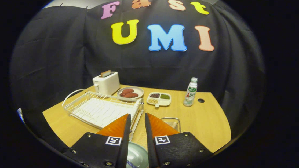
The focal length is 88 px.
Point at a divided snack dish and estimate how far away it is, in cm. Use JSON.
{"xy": [159, 98], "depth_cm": 56.0}
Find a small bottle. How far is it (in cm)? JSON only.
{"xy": [190, 92], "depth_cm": 43.0}
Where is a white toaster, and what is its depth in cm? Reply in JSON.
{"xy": [106, 82], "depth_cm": 57.9}
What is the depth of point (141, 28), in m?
0.679
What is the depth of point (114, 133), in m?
0.080
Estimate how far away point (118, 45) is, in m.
0.786
